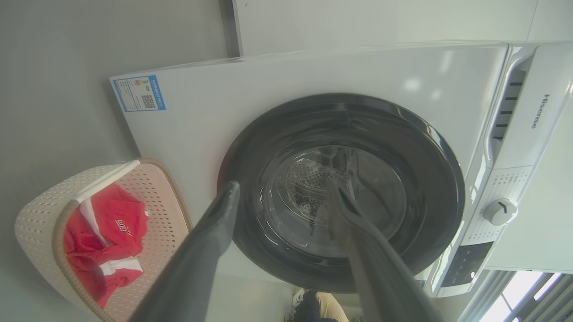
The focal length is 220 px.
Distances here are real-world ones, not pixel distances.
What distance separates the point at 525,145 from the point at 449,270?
12.79 inches

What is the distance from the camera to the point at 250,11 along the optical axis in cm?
89.5

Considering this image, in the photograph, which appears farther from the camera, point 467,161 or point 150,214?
point 150,214

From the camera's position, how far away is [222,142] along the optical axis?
0.454m

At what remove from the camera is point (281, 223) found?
0.500 m

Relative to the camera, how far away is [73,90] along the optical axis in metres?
0.395

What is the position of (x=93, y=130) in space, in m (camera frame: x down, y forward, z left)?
(-0.086, 0.437, 0.399)

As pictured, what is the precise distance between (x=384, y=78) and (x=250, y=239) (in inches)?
15.59

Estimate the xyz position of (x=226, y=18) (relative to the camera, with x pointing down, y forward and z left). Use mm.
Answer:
(-703, 978, 276)

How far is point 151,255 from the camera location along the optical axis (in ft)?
1.700

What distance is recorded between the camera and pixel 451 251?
47.6 centimetres

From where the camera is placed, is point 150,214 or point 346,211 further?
point 150,214

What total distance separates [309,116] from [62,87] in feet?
1.485

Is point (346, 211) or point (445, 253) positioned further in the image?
point (445, 253)

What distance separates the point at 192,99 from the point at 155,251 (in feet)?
1.219

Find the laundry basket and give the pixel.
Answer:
[40, 210]

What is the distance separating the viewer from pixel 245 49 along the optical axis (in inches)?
38.17

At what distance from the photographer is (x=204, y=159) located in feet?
1.596
